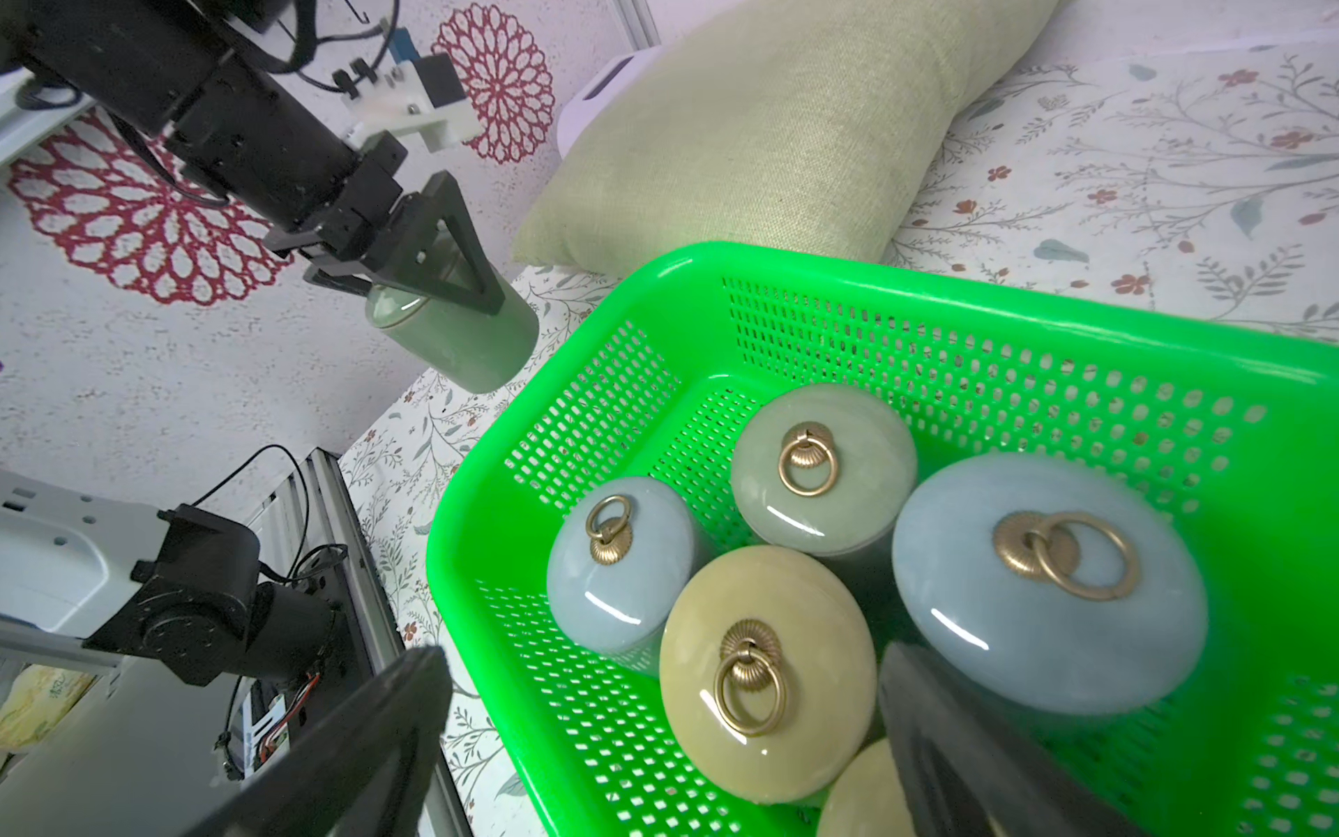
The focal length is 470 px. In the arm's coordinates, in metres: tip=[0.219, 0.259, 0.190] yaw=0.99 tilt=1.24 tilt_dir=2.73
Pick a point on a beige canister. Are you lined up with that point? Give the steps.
Beige canister: pixel (769, 674)
Where the gripper would land if it went straight down: (778, 745)
Error right in the image: about 0.001 m
Error up in the image: about 0.019 m
Image right, in the arm's axes = (cos(yaw), sin(yaw)) = (cos(0.99), sin(0.99)) = (0.549, 0.836)
Image up, in the arm's axes = (-sin(yaw), cos(yaw)) = (-0.836, 0.549)
Move = error right * image right + error up * image up = 0.001 * (0.549, 0.836) + 0.019 * (-0.836, 0.549) = (-0.015, 0.011) m
Goal = tip + move = (0.219, 0.259) + (-0.015, 0.011) = (0.204, 0.270) m
Distance to move = sqrt((-0.015)^2 + 0.011^2) = 0.019 m
Lined up (within 0.02 m)? 0.019 < 0.02, so yes
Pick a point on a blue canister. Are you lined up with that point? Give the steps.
Blue canister: pixel (624, 572)
Where the gripper would land if it went straight down: (778, 745)
Error right in the image: about -0.061 m
Error up in the image: about 0.065 m
Image right, in the arm's axes = (cos(yaw), sin(yaw)) = (cos(0.99), sin(0.99)) = (0.549, 0.836)
Image up, in the arm's axes = (-sin(yaw), cos(yaw)) = (-0.836, 0.549)
Move = error right * image right + error up * image up = -0.061 * (0.549, 0.836) + 0.065 * (-0.836, 0.549) = (-0.088, -0.015) m
Goal = tip + move = (0.219, 0.259) + (-0.088, -0.015) = (0.131, 0.244) m
Distance to move = sqrt((-0.088)^2 + (-0.015)^2) = 0.089 m
Lined up (within 0.02 m)? 0.089 >= 0.02, so no
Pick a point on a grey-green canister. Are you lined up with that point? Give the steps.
Grey-green canister: pixel (822, 467)
Where the gripper would land if it went straight down: (778, 745)
Error right in the image: about 0.034 m
Error up in the image: about 0.089 m
Image right, in the arm's axes = (cos(yaw), sin(yaw)) = (cos(0.99), sin(0.99)) = (0.549, 0.836)
Image up, in the arm's axes = (-sin(yaw), cos(yaw)) = (-0.836, 0.549)
Move = error right * image right + error up * image up = 0.034 * (0.549, 0.836) + 0.089 * (-0.836, 0.549) = (-0.056, 0.077) m
Goal = tip + move = (0.219, 0.259) + (-0.056, 0.077) = (0.163, 0.336) m
Distance to move = sqrt((-0.056)^2 + 0.077^2) = 0.095 m
Lined up (within 0.02 m)? 0.095 >= 0.02, so no
